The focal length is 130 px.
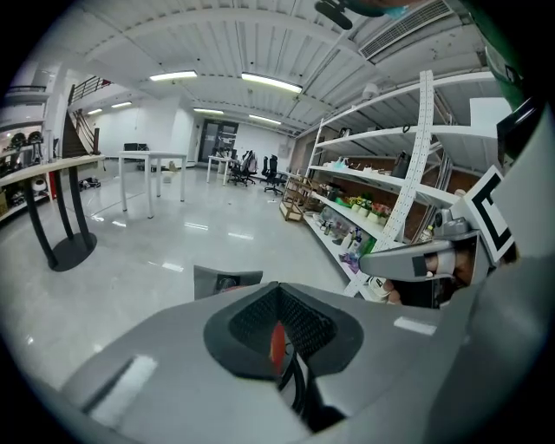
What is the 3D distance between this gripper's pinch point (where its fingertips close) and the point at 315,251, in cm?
154.0

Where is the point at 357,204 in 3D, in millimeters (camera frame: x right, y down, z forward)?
(955, -183, 1406)

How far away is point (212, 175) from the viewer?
4.573 meters

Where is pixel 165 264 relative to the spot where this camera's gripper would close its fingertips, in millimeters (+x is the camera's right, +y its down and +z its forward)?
(-860, 292, 670)

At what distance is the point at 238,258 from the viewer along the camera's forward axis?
110.8 cm

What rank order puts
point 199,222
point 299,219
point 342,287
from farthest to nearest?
point 299,219
point 199,222
point 342,287

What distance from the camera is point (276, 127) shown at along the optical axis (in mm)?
5146

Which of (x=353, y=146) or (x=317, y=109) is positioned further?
(x=317, y=109)

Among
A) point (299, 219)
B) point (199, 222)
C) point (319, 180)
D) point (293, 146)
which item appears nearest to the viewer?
point (199, 222)

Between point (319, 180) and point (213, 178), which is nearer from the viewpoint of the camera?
point (319, 180)

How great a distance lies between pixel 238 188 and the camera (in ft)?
11.793

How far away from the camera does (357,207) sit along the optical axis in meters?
1.382

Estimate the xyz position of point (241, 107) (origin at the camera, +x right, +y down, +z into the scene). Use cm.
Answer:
(-136.8, -425.6, 397.7)

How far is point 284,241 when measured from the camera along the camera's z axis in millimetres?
1586

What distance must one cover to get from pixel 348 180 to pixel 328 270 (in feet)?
5.238

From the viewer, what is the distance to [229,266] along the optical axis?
99.4 cm

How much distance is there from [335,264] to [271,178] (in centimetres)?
332.7

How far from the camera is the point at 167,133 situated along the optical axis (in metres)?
3.261

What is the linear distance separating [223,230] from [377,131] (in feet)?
6.231

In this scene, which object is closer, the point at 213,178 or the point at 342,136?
the point at 342,136

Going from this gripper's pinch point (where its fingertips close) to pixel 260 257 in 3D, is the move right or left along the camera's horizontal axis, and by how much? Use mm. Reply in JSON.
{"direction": "left", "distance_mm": 170}

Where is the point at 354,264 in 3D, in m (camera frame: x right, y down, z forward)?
(0.699, 0.415, 1.054)

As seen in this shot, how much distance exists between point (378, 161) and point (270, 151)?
5.320m

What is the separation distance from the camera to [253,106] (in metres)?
3.843

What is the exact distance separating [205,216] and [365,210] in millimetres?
1972

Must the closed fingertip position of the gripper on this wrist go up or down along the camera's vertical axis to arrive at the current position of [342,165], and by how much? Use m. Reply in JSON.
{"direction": "up", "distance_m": 0.763}

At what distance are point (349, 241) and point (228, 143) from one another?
6618 mm
